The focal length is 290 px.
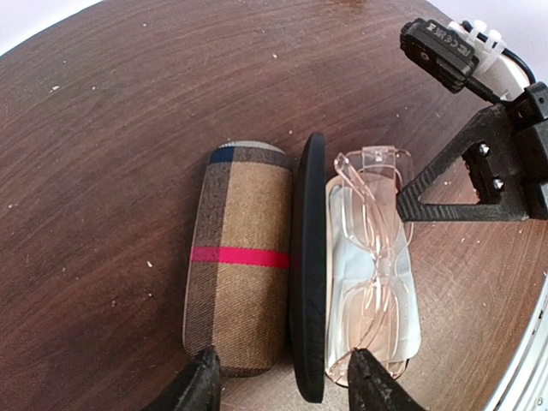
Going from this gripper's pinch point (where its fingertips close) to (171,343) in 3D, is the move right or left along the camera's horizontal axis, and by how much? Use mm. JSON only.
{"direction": "left", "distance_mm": 74}

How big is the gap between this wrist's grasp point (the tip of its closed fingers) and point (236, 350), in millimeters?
61

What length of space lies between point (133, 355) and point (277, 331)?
102mm

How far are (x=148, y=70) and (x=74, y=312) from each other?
9.45 inches

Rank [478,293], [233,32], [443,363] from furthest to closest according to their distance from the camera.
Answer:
[233,32]
[478,293]
[443,363]

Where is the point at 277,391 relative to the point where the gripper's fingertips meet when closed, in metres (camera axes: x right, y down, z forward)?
(-0.003, 0.066, 0.076)

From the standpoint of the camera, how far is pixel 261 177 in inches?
7.24

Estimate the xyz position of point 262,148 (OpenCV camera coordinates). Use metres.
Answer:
(-0.013, -0.046, 0.199)

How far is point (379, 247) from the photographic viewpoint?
0.557 ft

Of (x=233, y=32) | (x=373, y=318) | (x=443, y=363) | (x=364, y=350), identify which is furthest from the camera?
(x=233, y=32)

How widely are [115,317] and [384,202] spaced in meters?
0.19

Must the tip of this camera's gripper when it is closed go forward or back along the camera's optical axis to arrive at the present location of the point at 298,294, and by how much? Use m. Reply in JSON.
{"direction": "forward", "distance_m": 0.043}

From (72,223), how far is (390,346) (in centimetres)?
24.6

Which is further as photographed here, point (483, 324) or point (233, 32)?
point (233, 32)

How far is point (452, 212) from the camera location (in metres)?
0.15

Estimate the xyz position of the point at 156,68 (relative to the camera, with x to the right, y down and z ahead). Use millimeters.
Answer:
(-131, -153, 258)

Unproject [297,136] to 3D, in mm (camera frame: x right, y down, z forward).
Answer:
(14, -69, 250)

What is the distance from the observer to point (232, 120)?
0.805 ft

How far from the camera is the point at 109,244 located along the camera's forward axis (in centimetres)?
18.6

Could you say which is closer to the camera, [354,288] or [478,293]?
[354,288]

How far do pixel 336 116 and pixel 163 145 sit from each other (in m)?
0.16

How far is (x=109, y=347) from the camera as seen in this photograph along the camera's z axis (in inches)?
6.25

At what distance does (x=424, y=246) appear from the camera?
0.756 ft

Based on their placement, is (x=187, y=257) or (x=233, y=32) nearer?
(x=187, y=257)

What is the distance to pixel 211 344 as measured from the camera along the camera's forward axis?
0.14 meters

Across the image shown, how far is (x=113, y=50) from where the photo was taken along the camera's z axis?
0.859ft

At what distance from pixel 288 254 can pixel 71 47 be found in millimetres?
370
